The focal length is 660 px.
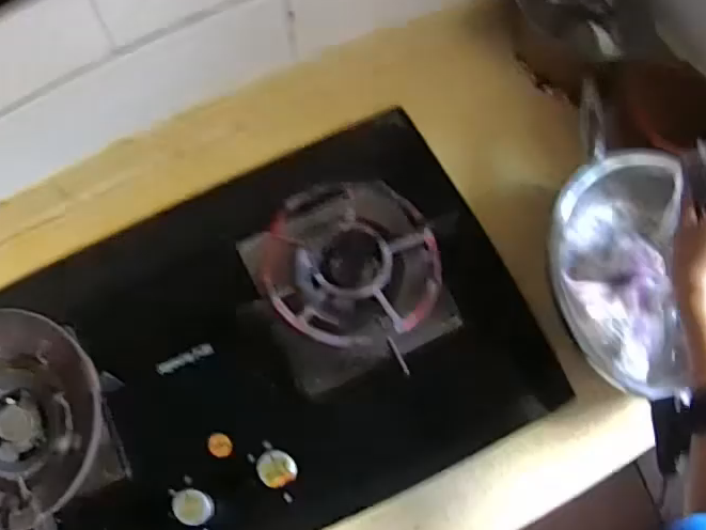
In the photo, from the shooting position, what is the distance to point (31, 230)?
0.758 metres

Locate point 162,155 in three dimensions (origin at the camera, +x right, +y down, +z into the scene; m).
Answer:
(-0.228, -0.135, 0.767)

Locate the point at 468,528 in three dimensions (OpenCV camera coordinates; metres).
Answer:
(0.131, 0.271, 0.645)

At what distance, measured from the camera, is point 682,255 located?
1.796 feet

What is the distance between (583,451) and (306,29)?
0.577 m

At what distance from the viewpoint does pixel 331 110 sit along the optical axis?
0.813 metres

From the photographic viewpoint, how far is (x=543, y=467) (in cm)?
67.3

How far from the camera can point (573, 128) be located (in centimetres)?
86.4

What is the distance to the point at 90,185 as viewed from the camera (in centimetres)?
75.8

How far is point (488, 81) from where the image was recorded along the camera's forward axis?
2.763 ft

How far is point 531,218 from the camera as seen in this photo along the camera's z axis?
2.630ft

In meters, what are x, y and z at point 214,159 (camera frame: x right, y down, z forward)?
(-0.169, -0.131, 0.794)

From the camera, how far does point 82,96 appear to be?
0.661m
